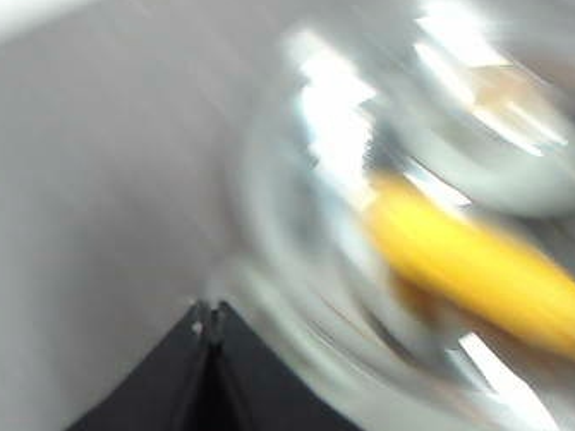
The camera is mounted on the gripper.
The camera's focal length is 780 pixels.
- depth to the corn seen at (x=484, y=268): 17.4 inches
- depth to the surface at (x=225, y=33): 26.3 inches
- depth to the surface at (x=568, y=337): 17.3 inches
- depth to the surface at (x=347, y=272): 17.6 inches
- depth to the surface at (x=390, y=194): 18.3 inches
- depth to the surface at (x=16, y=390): 19.5 inches
